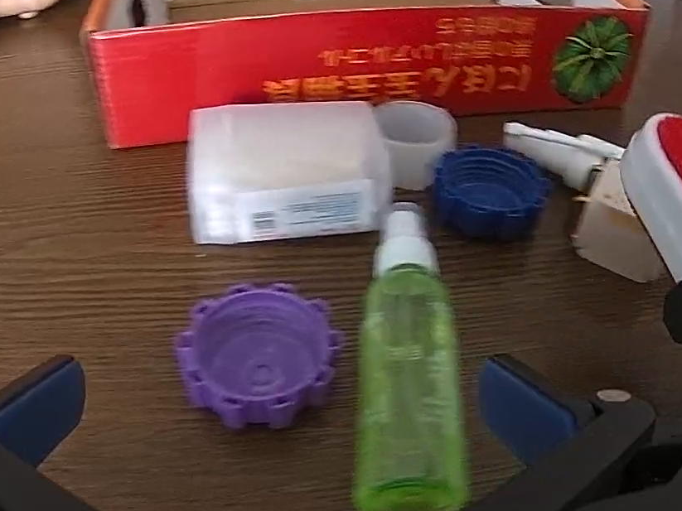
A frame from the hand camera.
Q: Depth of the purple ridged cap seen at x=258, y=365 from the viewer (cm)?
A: 20.8 cm.
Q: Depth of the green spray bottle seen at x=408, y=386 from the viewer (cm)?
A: 18.0 cm.
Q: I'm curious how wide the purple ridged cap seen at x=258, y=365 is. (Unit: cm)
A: 5.4 cm.
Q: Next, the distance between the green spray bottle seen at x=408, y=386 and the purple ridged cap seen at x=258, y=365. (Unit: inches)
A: 2.1 in.
